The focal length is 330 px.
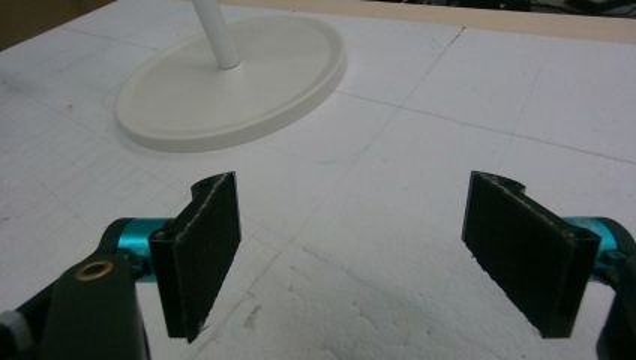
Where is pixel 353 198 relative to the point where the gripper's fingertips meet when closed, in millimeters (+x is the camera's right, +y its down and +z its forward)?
(11, 4, 65)

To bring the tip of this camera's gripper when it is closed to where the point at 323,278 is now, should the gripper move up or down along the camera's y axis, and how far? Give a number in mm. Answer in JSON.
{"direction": "down", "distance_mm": 38}

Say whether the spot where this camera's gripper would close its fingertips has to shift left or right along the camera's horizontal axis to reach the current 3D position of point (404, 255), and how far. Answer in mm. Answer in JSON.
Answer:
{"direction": "right", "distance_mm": 31}

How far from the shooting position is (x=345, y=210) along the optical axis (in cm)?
17.3

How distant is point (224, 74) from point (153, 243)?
0.245 metres

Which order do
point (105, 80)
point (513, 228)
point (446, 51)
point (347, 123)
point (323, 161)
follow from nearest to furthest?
point (513, 228) < point (323, 161) < point (347, 123) < point (446, 51) < point (105, 80)

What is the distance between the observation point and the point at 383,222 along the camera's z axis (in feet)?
0.536

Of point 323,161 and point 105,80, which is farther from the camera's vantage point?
point 105,80

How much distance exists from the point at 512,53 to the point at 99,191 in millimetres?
316

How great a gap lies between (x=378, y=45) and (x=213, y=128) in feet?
0.547

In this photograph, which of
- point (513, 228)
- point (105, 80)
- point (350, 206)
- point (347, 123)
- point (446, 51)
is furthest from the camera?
point (105, 80)

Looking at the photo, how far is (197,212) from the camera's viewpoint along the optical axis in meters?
0.077

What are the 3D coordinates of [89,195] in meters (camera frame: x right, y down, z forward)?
(-0.154, 0.011, 0.218)

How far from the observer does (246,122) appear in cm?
22.7

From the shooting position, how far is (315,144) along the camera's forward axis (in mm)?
214

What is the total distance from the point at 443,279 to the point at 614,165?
11.1cm

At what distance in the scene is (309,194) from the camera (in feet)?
0.608

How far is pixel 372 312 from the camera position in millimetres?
134

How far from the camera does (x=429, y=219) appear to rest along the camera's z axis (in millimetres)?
160

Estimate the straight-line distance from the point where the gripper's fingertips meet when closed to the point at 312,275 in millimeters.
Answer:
54

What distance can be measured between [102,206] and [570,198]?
26.5 centimetres

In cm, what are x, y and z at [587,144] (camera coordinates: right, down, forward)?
(14.6, -1.9, 17.5)

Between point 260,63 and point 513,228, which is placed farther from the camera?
point 260,63

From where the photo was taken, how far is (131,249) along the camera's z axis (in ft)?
0.237

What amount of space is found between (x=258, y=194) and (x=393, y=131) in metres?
0.094

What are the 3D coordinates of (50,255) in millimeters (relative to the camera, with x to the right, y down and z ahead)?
(-154, 44, 187)

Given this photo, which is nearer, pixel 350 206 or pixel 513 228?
pixel 513 228
